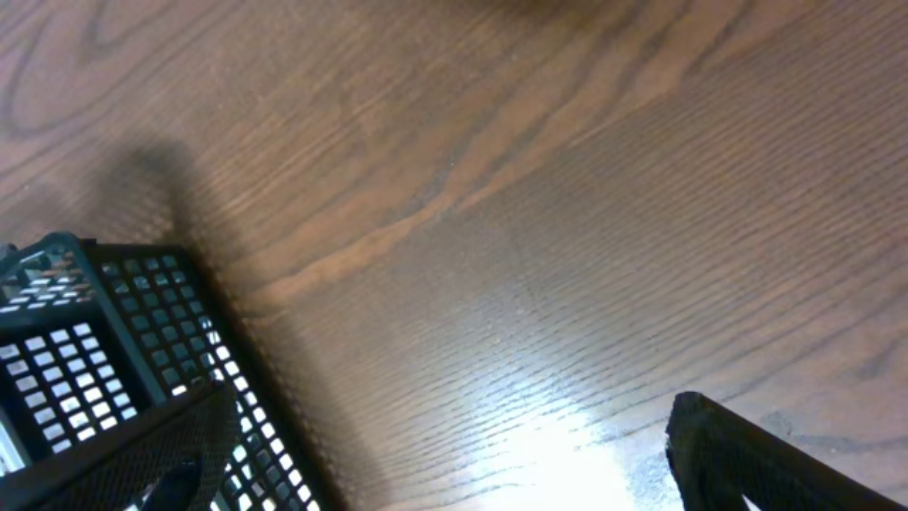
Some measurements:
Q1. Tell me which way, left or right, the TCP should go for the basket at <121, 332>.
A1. Left, that's it.

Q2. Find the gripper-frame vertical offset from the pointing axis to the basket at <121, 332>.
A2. Shift 7.4 cm down.

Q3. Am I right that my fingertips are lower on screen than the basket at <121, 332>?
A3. Yes.

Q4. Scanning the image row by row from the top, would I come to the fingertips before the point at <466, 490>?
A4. Yes.

